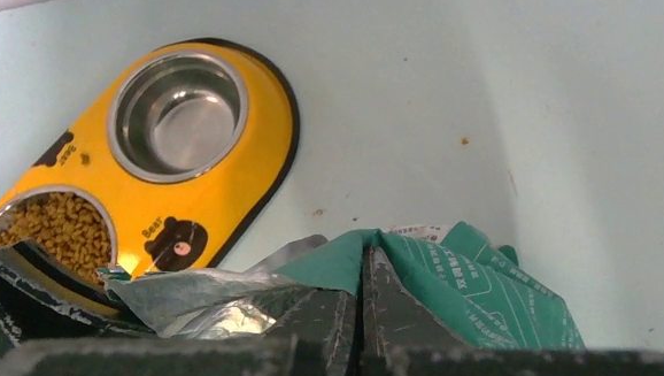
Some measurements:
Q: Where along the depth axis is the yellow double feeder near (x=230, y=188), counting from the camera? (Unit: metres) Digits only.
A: 0.446
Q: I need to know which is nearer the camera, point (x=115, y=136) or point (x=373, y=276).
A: point (x=373, y=276)
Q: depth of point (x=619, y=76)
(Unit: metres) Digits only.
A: 0.458
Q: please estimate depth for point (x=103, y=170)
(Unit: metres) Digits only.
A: 0.457
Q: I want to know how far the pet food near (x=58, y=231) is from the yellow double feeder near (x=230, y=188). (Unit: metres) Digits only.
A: 0.155
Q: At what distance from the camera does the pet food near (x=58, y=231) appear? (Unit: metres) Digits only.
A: 0.446
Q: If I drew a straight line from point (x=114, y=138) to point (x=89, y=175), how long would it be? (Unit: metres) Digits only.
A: 0.040
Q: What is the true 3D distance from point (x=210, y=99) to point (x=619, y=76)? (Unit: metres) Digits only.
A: 0.400
